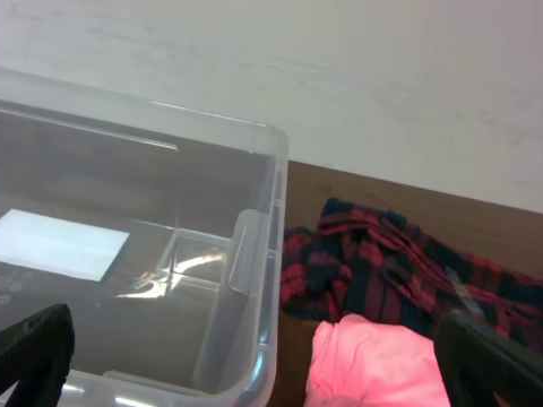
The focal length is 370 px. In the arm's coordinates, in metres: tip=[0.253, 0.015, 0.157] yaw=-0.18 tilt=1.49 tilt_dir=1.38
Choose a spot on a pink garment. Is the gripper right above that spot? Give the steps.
Pink garment: at (373, 369)
Spot straight below the gripper: below the picture
Error right in the picture ≈ 0.098 m
Error up in the picture ≈ 0.094 m
Picture right, in the arm's axes = (cos(yaw), sin(yaw)) = (cos(-0.18), sin(-0.18)) = (0.984, -0.179)
Picture up, in the arm's axes = (-sin(yaw), cos(yaw)) = (0.179, 0.984)
Move = error right * picture right + error up * picture up = 0.098 * (0.984, -0.179) + 0.094 * (0.179, 0.984) = (0.113, 0.075) m
Target = tip + move = (0.253, 0.015) + (0.113, 0.075) = (0.366, 0.090) m
Length of the move = sqrt(0.113^2 + 0.075^2) = 0.136 m
Lined up (within 0.02 m)? 0.136 >= 0.02, so no
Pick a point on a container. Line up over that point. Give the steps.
Container: at (89, 198)
Spot straight below the gripper: below the picture
Error right in the picture ≈ -0.157 m
Error up in the picture ≈ 0.266 m
Picture right, in the arm's axes = (cos(yaw), sin(yaw)) = (cos(-0.18), sin(-0.18)) = (0.984, -0.179)
Picture up, in the arm's axes = (-sin(yaw), cos(yaw)) = (0.179, 0.984)
Move = error right * picture right + error up * picture up = -0.157 * (0.984, -0.179) + 0.266 * (0.179, 0.984) = (-0.107, 0.290) m
Target = tip + move = (0.253, 0.015) + (-0.107, 0.290) = (0.146, 0.305) m
Length of the move = sqrt((-0.107)^2 + 0.290^2) = 0.309 m
Lined up already (within 0.02 m)? 0.309 >= 0.02, so no
